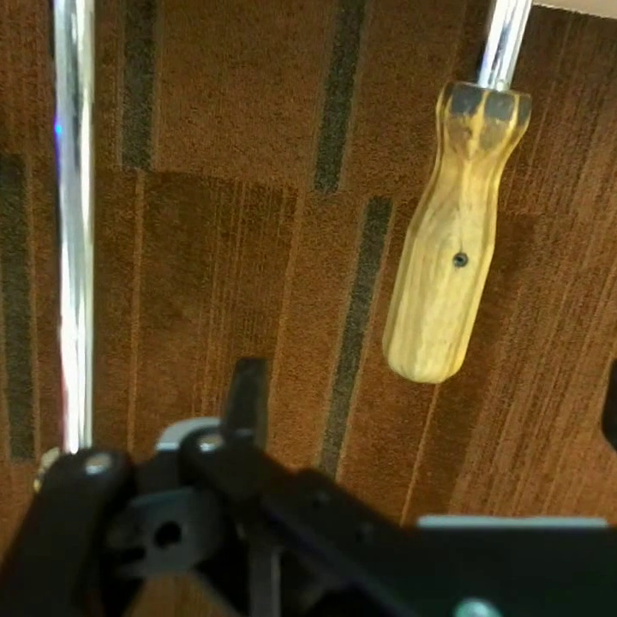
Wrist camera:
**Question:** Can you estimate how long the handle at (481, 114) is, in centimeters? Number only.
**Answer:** 11.4

